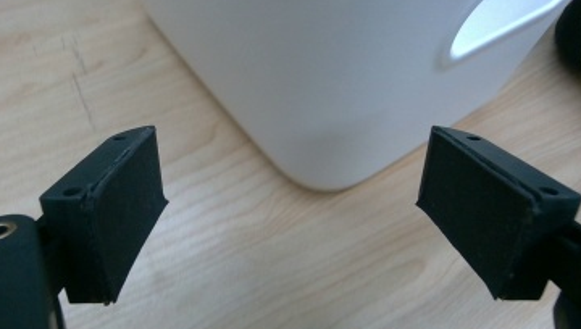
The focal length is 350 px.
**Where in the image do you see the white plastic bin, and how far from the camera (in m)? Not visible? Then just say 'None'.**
(317, 63), 0.13m

